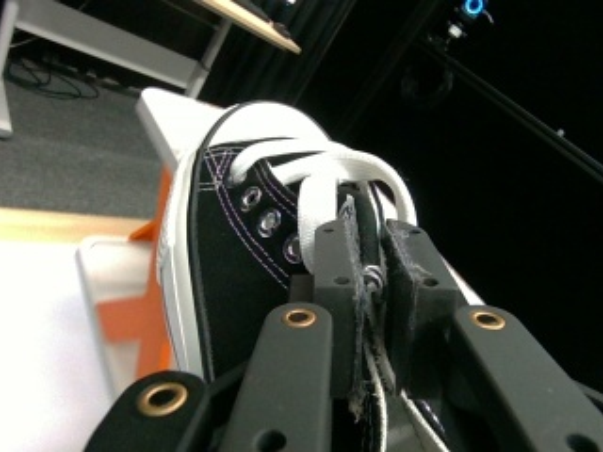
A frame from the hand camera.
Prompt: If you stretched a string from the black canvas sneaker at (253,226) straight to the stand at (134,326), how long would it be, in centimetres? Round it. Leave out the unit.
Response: 19

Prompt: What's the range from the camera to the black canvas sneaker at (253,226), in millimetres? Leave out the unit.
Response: 146

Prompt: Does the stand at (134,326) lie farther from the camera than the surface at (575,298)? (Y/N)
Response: N.

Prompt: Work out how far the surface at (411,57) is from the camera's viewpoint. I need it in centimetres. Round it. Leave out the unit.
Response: 154

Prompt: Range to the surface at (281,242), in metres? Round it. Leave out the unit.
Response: 0.14

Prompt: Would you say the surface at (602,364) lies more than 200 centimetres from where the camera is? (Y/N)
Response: N.

